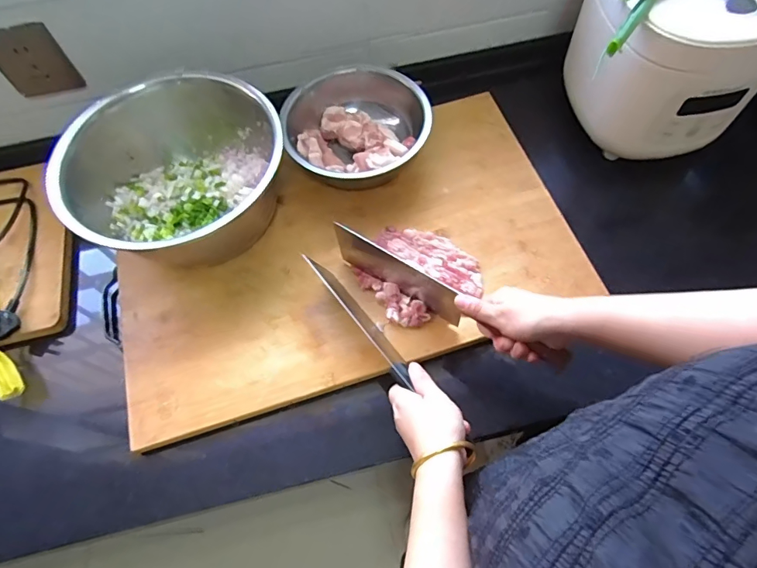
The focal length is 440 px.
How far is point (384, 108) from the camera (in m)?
0.598
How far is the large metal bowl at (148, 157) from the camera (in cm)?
57.8
